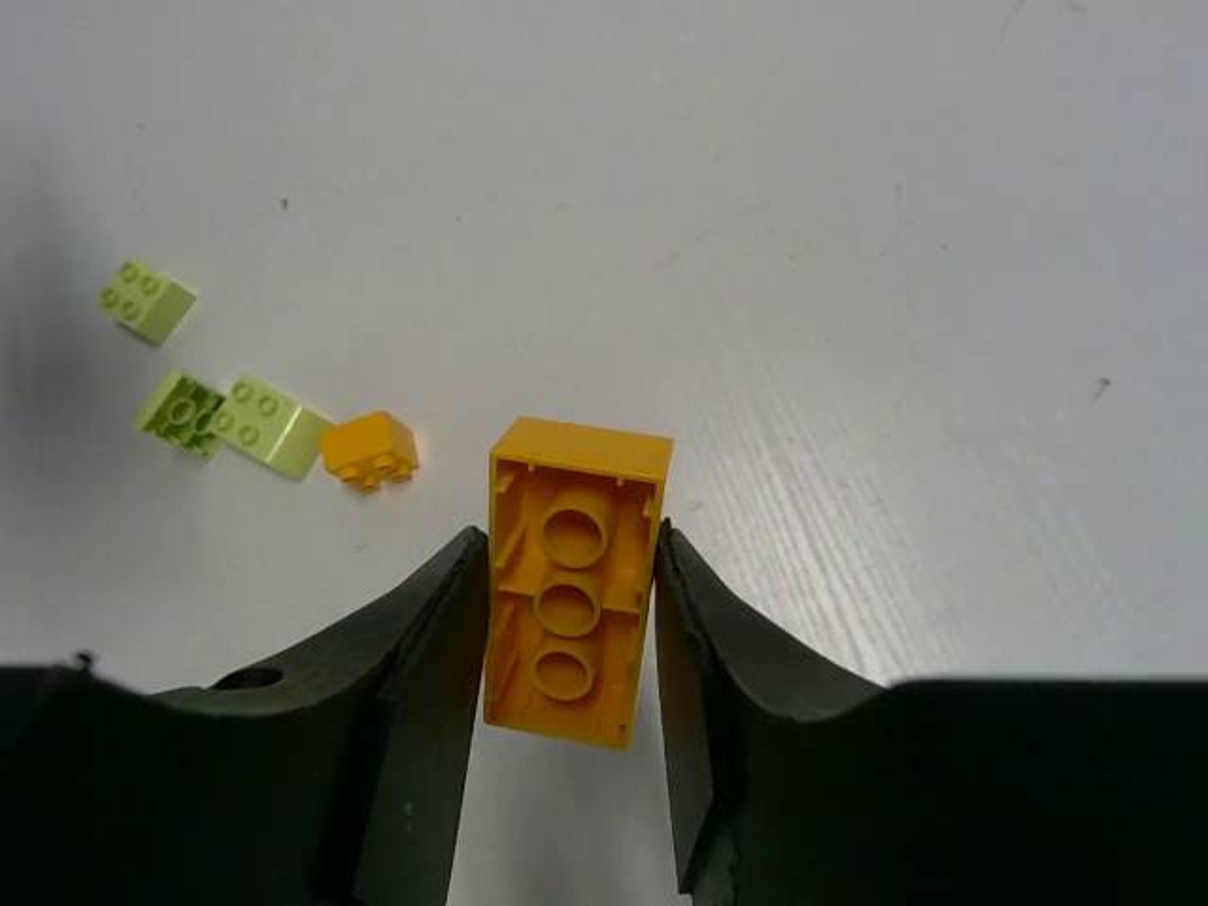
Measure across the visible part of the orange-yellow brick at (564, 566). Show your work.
Physical size ≈ 6.5 cm
Opposite edges: (541, 733), (585, 427)
Size in pixels = √((585 - 541)² + (733 - 427)²) = 309 px
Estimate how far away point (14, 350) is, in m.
0.403
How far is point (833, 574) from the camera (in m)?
0.304
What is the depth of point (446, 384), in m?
0.355
